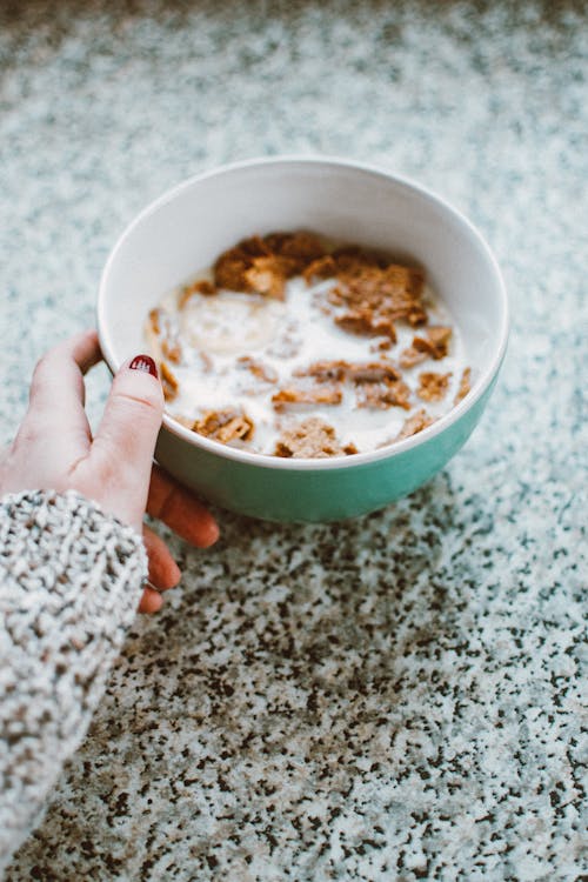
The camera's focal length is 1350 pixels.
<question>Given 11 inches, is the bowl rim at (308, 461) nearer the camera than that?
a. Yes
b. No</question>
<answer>b. No</answer>
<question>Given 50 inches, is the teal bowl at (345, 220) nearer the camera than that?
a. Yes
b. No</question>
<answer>a. Yes</answer>
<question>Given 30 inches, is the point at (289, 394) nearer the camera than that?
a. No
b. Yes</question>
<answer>b. Yes</answer>
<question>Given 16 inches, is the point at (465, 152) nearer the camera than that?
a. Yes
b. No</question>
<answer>b. No</answer>
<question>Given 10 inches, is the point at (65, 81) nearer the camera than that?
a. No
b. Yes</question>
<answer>a. No</answer>
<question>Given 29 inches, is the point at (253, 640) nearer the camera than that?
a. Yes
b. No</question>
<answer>a. Yes</answer>
